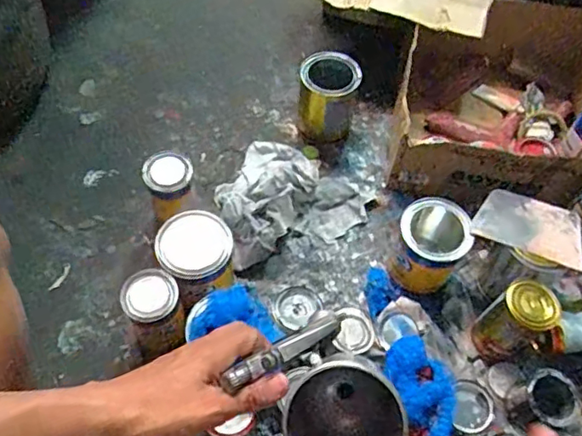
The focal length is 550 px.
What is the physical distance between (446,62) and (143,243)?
0.676m

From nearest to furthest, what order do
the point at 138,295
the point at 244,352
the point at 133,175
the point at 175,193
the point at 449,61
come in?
the point at 244,352, the point at 138,295, the point at 175,193, the point at 133,175, the point at 449,61

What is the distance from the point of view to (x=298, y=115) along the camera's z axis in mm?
1056

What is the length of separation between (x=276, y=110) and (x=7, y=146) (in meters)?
0.489

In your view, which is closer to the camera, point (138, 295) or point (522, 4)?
point (138, 295)

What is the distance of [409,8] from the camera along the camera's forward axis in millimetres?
1014

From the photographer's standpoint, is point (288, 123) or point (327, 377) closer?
point (327, 377)

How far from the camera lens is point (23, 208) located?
0.932 m

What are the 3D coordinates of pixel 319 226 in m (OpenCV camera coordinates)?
(0.049, 0.014, 0.944)

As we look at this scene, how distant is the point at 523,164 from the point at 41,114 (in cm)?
84.4

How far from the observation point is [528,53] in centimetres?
107.3

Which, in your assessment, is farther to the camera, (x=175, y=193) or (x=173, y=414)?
(x=175, y=193)

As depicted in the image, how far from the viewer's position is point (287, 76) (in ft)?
3.761

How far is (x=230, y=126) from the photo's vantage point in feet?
3.469

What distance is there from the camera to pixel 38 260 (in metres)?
0.890

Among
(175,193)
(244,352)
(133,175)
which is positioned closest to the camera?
(244,352)

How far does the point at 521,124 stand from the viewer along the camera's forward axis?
1.056 m

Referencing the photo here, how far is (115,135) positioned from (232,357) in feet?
2.278

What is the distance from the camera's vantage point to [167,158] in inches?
33.67

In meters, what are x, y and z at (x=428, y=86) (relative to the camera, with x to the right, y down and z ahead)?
(0.279, -0.267, 1.124)

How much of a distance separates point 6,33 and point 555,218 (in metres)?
0.876

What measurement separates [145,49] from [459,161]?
69.0 cm

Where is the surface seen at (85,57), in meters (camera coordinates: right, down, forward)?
(-0.413, -0.323, 1.114)
